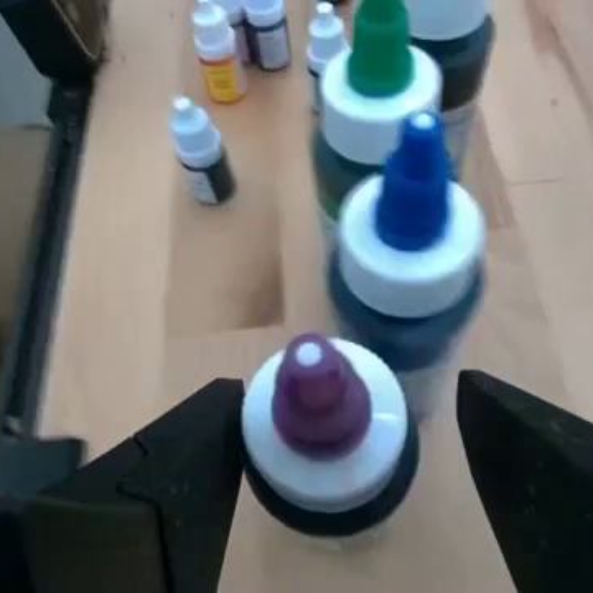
If you had to point to where the blue-tipped bottle near (410, 233) isn't, would you point left or right of centre?
left
Suppose the white cap near (195, 134) was accidentally set down in the blue-tipped bottle near (410, 233)'s spot. To return it, should it go left or right in this view?
left
After turning the picture upside down, would the blue-tipped bottle near (410, 233) end up nearer the top edge than the purple-tipped bottle near (326, 427)?
no
Listing the white cap near (195, 134) and the purple-tipped bottle near (326, 427) by position from left to right, someone accidentally reversed the order. Which ended up last, the purple-tipped bottle near (326, 427) or the white cap near (195, 134)?
the white cap
Sweeping upward from the bottom border of the picture, would the white cap near (195, 134) be reached before the blue-tipped bottle near (410, 233)?
no
If the photo were read like a map with north at the top, which of the purple-tipped bottle near (326, 427) or the white cap near (195, 134) would be further north?
the white cap
